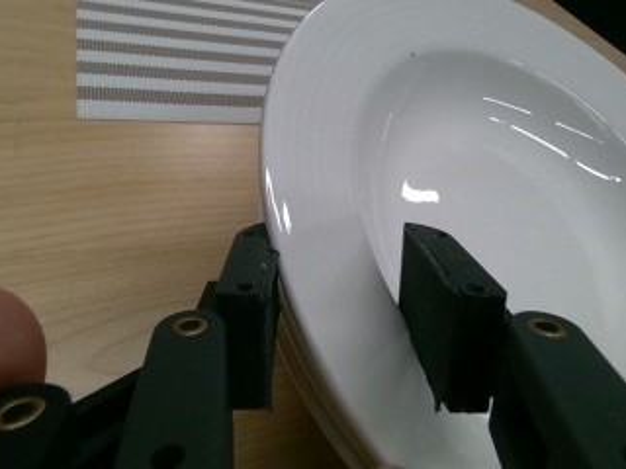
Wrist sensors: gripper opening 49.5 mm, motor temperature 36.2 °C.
Find the distance between the grey-and-white striped placemat near (x=173, y=53) and the top plate near (x=493, y=176). (Unit: inches) Reply in plain English.
They're about 7.6 inches apart.
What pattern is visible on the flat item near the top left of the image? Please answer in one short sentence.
It has alternating grey-brown and white stripes.
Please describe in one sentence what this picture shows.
The picture shows a close view of a dark two-jawed gripper positioned around the rim of a glossy white dish on a light wooden surface, with part of a striped mat nearby and a fingertip at the left edge.
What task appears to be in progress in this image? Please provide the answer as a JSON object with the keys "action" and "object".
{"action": "grasping by the rim", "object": "white plate"}
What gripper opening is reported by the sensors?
49.5 mm
